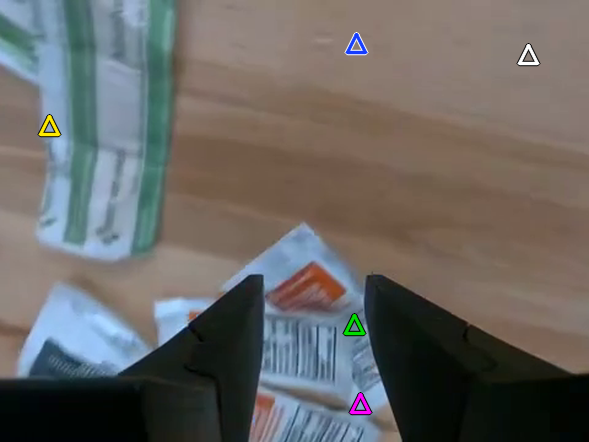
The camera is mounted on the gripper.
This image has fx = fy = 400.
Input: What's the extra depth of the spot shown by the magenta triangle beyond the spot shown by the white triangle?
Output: about 4.2 cm
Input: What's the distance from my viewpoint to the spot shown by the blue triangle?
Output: about 9.3 cm
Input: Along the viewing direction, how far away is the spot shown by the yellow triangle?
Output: about 10.7 cm
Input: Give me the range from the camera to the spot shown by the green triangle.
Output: about 12.2 cm
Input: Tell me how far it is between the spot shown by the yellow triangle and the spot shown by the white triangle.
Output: about 12.2 cm
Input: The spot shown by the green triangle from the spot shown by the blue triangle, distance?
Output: about 7.9 cm
